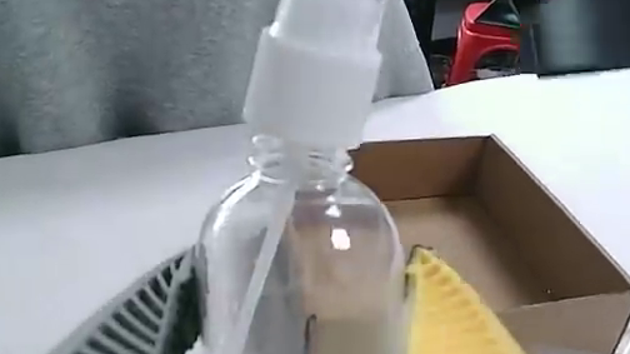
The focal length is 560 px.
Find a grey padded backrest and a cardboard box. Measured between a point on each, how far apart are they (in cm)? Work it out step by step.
Grey padded backrest: at (36, 31), depth ≈ 42.4 cm
Cardboard box: at (461, 197), depth ≈ 41.6 cm
Gap across the image ≈ 33.9 cm
Depth gap = 42.4 − 41.6 = 0.8 cm
Straight-line distance = √(gap across the image² + depth gap²) = √(33.9² + 0.8²) = 33.9 cm
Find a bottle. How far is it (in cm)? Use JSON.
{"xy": [300, 259], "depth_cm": 10.1}
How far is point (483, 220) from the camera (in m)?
0.391
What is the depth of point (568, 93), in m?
0.554
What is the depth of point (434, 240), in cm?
37.6
